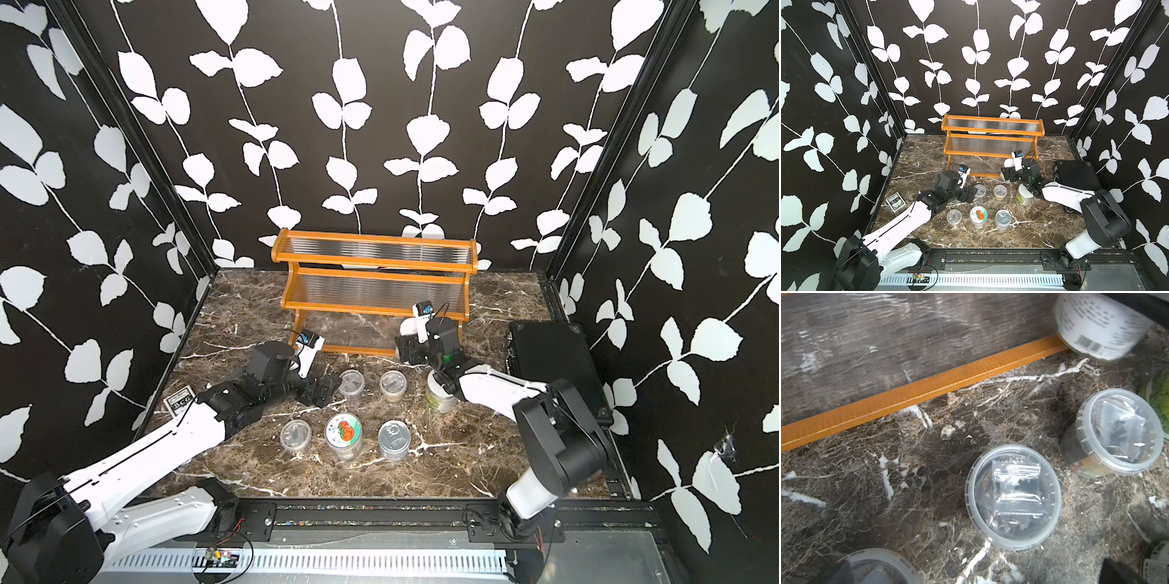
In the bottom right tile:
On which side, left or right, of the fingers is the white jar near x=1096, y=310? right
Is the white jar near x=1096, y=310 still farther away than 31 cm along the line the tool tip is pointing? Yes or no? No.
